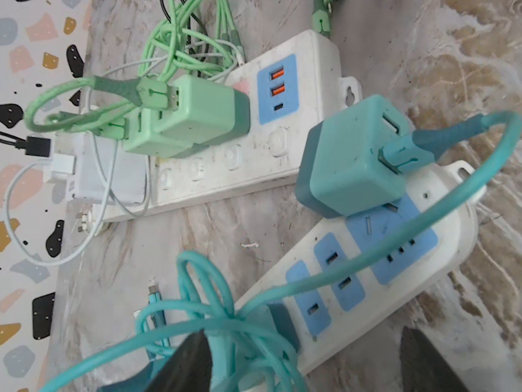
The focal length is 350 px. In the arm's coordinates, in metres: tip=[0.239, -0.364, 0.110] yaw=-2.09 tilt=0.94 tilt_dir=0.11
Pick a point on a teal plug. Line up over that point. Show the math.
Teal plug: pixel (362, 152)
Where the gripper would land: (432, 301)
Error right in the image ≈ 0.000 m
Error up in the image ≈ 0.058 m
Image right, in the arm's axes = (cos(yaw), sin(yaw)) = (cos(-2.09), sin(-2.09)) = (-0.496, -0.868)
Image up, in the arm's axes = (-sin(yaw), cos(yaw)) = (0.868, -0.496)
Move = error right × image right + error up × image up = 0.000 × (-0.496, -0.868) + 0.058 × (0.868, -0.496) = (0.050, -0.029) m
Goal = tip + move = (0.239, -0.364) + (0.050, -0.029) = (0.289, -0.393) m
Distance to move = √(0.050² + (-0.029)²) = 0.058 m
Lined up already (within 0.02 m)? 0.058 ≥ 0.02, so no
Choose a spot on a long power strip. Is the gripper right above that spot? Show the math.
Long power strip: pixel (293, 84)
Where the gripper would land: (432, 301)
Error right in the image ≈ -0.057 m
Error up in the image ≈ 0.109 m
Image right, in the arm's axes = (cos(yaw), sin(yaw)) = (cos(-2.09), sin(-2.09)) = (-0.496, -0.868)
Image up, in the arm's axes = (-sin(yaw), cos(yaw)) = (0.868, -0.496)
Move = error right × image right + error up × image up = -0.057 × (-0.496, -0.868) + 0.109 × (0.868, -0.496) = (0.123, -0.005) m
Goal = tip + move = (0.239, -0.364) + (0.123, -0.005) = (0.362, -0.369) m
Distance to move = √(0.123² + (-0.005)²) = 0.123 m
Lined up (within 0.02 m)? 0.123 ≥ 0.02, so no
